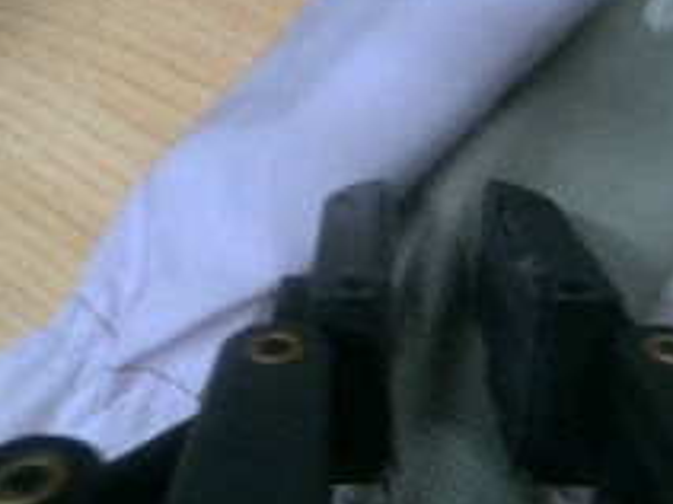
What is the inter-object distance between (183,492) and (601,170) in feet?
0.27

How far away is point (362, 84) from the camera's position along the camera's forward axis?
0.10 m

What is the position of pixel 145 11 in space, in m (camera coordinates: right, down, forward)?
(-0.056, -0.072, 0.204)

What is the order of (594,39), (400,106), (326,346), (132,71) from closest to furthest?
(326,346), (400,106), (594,39), (132,71)

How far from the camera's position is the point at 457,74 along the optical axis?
0.300 feet

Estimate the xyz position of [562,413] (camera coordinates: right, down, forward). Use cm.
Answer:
(2.5, 1.8, 7.6)

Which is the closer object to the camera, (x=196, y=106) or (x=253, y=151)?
(x=253, y=151)

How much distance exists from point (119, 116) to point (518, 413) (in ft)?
0.48

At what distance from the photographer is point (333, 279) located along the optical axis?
7.5 centimetres

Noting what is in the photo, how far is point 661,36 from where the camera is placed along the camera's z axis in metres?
0.12

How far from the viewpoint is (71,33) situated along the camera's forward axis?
0.21 metres

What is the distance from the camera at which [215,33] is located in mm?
190

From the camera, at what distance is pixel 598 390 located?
2.87 inches

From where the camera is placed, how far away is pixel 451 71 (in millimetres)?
91

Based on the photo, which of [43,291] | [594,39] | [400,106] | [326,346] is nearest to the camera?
[326,346]

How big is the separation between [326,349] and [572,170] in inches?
2.38

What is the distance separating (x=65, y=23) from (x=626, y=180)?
0.18 m

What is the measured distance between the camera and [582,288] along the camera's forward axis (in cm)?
7.4

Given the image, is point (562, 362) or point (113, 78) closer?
point (562, 362)

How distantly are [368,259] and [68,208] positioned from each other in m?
0.13

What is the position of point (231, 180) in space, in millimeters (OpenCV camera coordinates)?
(-16, -11, 104)

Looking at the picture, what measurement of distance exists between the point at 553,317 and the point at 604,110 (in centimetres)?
5.5

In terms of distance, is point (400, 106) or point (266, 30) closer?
point (400, 106)
